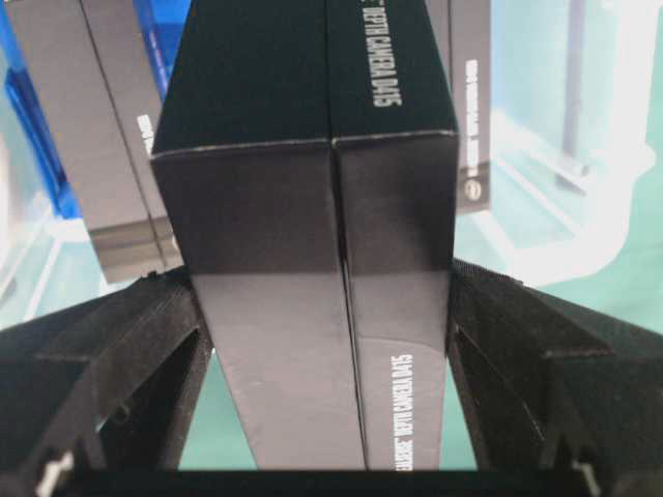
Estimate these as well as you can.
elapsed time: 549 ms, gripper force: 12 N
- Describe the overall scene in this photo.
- Two dark gripper fingers hold a black box with white lettering up close to the camera. Behind it, more dark boxes lie in a clear plastic container, with something blue at the upper left. A pale green surface shows below the container.
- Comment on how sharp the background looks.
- Somewhat soft and blurry
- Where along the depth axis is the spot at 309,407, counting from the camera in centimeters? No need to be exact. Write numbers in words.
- seventeen centimetres
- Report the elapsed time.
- 549 ms
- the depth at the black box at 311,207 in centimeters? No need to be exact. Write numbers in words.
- twelve centimetres
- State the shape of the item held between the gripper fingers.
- Rectangular box
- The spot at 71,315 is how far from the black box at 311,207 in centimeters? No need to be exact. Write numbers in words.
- five centimetres
